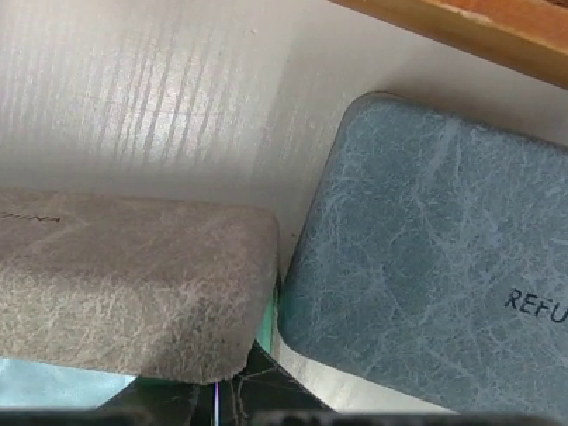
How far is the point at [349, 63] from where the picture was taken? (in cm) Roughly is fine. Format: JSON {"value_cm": 15}
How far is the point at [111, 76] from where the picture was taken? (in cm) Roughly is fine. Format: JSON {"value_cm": 16}
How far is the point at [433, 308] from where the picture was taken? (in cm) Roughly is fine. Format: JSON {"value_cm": 13}
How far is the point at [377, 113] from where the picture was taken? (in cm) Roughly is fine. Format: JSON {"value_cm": 12}
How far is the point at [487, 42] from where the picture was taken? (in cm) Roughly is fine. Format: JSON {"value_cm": 12}
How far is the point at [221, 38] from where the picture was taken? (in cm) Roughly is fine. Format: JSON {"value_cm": 15}
